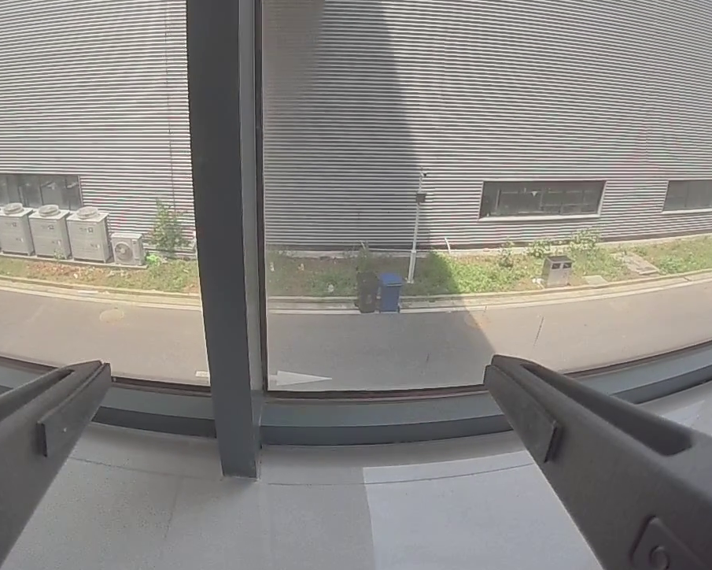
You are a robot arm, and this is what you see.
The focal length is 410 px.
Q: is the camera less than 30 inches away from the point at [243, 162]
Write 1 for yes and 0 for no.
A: 1
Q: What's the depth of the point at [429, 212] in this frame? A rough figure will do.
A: 27 inches
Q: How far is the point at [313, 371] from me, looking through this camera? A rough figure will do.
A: 33 inches
